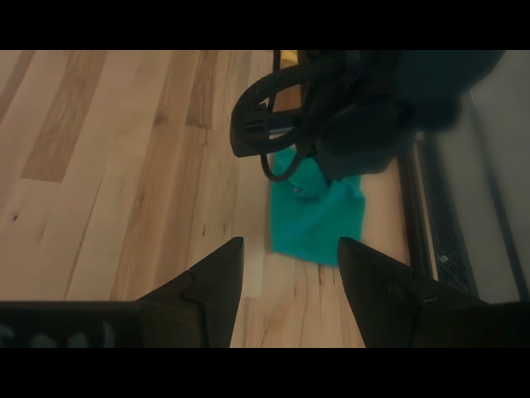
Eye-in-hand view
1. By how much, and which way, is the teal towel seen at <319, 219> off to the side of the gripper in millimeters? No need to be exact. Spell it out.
sixty-five millimetres to the right
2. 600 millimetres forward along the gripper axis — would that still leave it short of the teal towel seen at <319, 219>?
no
